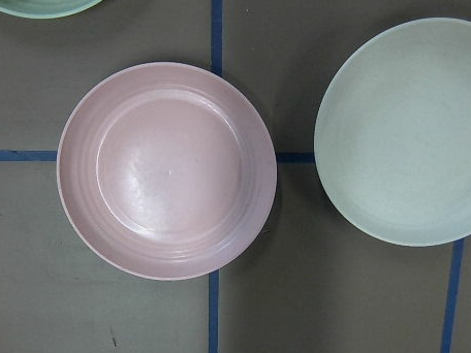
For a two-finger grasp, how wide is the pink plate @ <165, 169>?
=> The pink plate @ <165, 169> is approximately 20.2 centimetres in width.
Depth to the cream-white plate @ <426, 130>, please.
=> Looking through the camera, the cream-white plate @ <426, 130> is about 44.1 centimetres away.
